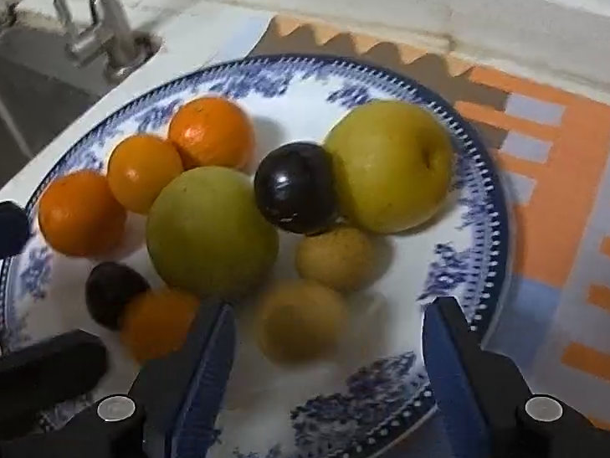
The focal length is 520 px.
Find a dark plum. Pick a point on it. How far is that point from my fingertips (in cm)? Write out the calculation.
Where the fingertips would meet: at (332, 314), depth: about 12.9 cm
Dark plum: at (296, 187), depth: about 16.3 cm
Forward = object depth - fingertip depth = 16.3 - 12.9 = 3.4 cm
Right of the fingertips: about -1.1 cm
Down from the fingertips: about -3.2 cm
Total distance = sqrt(forward^2 + right^2 + down^2) = sqrt(3.4^2 + (-1.1)^2 + (-3.2)^2) = 4.8 cm
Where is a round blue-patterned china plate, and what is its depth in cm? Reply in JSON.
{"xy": [476, 258], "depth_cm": 17.2}
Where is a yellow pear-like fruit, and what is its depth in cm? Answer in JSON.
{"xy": [390, 166], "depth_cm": 17.0}
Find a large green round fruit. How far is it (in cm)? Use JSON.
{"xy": [210, 233], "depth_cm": 16.3}
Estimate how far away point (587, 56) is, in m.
0.239
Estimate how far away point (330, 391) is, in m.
0.151
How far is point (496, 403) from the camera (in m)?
0.078
